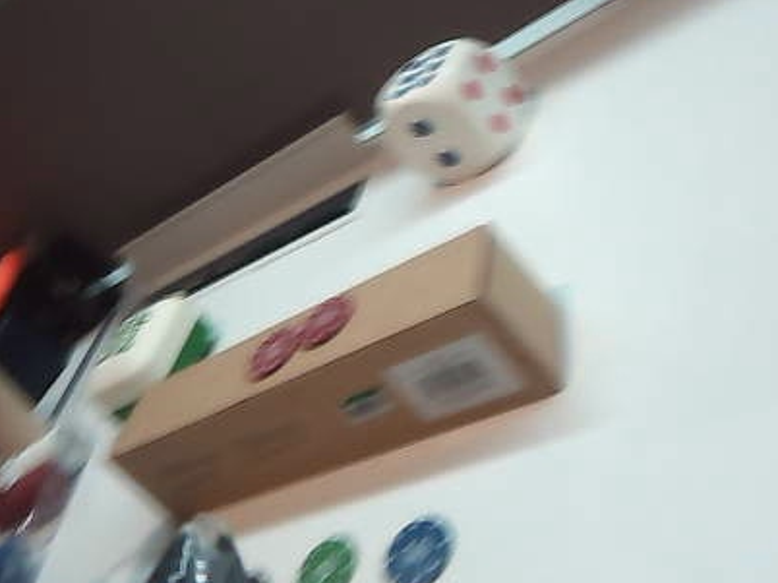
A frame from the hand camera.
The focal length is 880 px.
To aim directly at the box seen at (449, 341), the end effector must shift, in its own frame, down.
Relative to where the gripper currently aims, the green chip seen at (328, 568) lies 1.0 in right and 12.4 in down.
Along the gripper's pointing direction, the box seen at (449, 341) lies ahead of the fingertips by 10.6 in.
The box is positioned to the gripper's right.
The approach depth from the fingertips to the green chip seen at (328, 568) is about 8.7 in.
